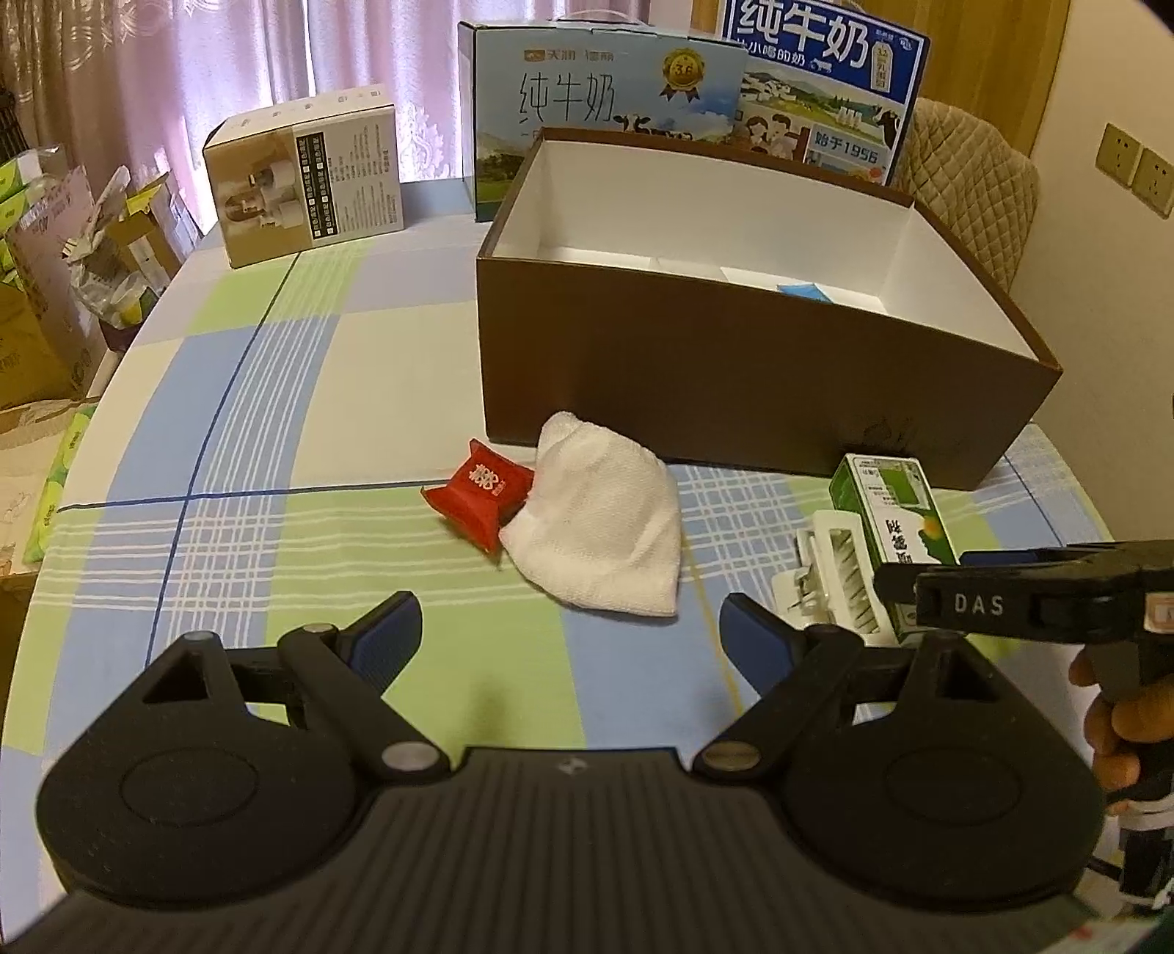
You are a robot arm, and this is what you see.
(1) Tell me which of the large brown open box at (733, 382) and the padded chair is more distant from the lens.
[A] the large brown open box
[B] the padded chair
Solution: B
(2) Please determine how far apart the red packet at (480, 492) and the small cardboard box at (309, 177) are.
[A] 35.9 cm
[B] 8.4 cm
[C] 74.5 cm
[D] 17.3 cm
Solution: A
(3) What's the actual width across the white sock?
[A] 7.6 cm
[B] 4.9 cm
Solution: A
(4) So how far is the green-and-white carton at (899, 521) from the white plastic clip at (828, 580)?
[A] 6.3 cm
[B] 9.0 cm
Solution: A
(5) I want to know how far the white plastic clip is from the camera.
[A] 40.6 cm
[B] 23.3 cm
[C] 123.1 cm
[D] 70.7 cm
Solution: B
